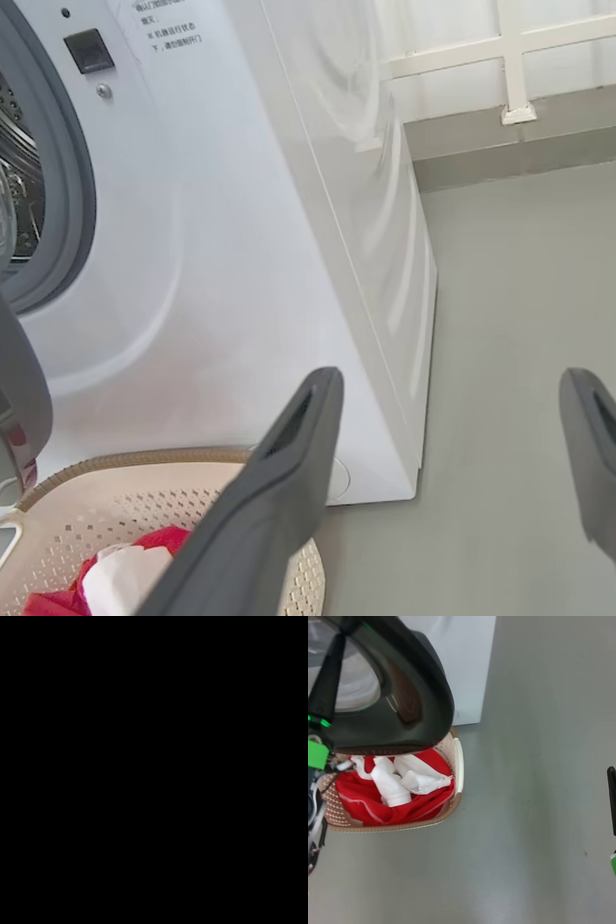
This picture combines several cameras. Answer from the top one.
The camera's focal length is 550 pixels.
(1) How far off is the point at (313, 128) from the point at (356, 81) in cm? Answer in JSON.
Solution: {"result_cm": 18.0}
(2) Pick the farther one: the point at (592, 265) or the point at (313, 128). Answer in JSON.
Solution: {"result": "point at (592, 265)"}
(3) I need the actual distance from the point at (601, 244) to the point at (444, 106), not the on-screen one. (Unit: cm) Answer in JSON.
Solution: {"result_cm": 64.0}
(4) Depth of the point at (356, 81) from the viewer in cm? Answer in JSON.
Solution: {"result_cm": 57.7}
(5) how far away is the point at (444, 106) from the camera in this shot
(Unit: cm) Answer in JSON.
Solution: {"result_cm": 137.5}
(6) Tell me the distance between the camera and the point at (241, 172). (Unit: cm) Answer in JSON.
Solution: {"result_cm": 39.0}
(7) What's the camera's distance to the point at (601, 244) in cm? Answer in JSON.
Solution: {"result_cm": 90.2}
